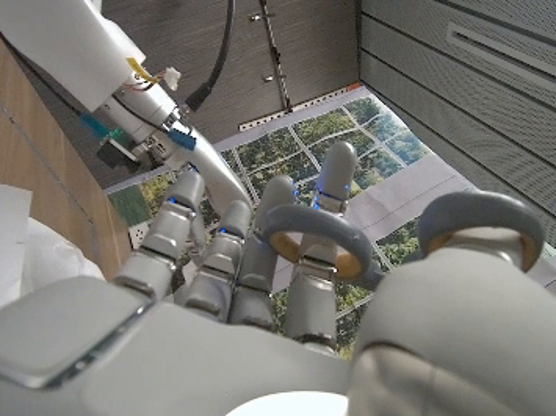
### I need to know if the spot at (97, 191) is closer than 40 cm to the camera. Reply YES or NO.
NO.

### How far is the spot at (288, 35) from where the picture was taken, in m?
Approx. 2.112 m.

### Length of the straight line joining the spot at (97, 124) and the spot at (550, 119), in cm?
Approx. 160.0 cm.

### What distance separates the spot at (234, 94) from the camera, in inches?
Approx. 84.7 in.

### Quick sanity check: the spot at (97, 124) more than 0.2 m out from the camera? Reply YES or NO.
YES.

